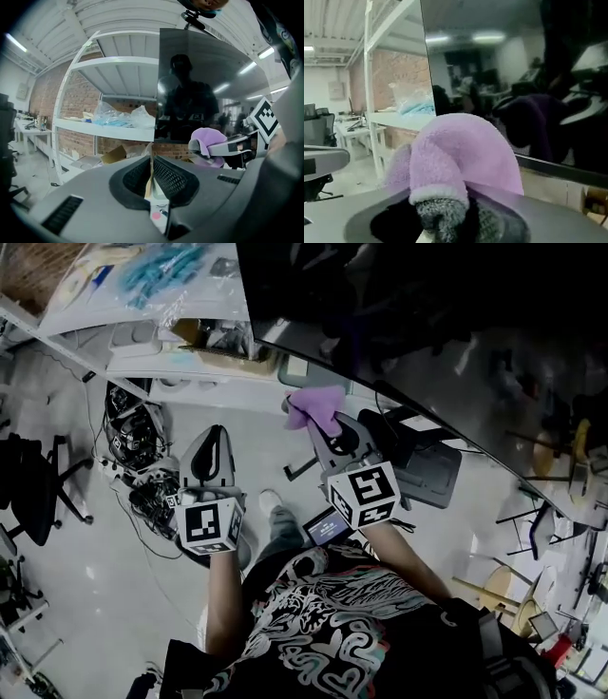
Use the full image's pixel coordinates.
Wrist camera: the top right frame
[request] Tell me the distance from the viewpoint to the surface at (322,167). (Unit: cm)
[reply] 12.1 cm
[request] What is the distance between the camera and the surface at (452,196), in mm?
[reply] 71 mm
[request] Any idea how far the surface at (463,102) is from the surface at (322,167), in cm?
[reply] 21.1 cm
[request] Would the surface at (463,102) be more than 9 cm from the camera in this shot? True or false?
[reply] True
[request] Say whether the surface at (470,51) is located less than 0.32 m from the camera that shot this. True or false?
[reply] True
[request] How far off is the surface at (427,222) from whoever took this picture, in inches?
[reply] 2.6 in
